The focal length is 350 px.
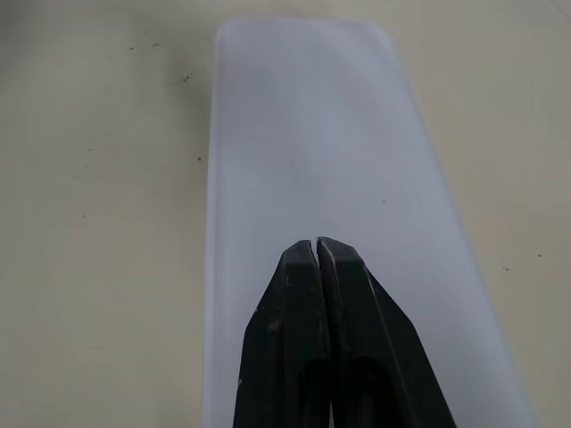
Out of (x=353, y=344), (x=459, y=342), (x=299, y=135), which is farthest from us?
(x=299, y=135)

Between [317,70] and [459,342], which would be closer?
[459,342]

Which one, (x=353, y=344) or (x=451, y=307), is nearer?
(x=353, y=344)

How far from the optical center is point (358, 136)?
12.8 cm

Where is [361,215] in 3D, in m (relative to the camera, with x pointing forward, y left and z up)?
(0.112, -0.026, 0.000)

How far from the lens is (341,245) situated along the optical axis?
8.4 centimetres

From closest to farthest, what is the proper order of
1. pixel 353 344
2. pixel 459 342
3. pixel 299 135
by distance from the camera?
pixel 353 344 → pixel 459 342 → pixel 299 135

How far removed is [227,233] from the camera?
10.3cm

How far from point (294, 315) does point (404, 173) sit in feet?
0.256

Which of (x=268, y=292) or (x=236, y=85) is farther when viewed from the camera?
(x=236, y=85)

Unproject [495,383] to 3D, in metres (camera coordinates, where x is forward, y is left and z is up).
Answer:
(0.090, -0.056, -0.044)

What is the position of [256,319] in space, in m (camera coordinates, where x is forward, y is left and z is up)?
(0.069, 0.005, -0.021)

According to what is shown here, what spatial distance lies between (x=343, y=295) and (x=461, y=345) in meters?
0.049

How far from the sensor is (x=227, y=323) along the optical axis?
9.1 cm

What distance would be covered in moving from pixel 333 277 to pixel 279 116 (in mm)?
76

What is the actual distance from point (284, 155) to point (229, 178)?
0.81 inches

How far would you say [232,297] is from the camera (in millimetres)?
93

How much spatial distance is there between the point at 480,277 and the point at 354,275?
6.6 centimetres

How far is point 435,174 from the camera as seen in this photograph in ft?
0.433

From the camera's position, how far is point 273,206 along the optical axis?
0.110 meters

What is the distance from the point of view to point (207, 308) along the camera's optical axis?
97mm

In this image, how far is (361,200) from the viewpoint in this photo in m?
0.115
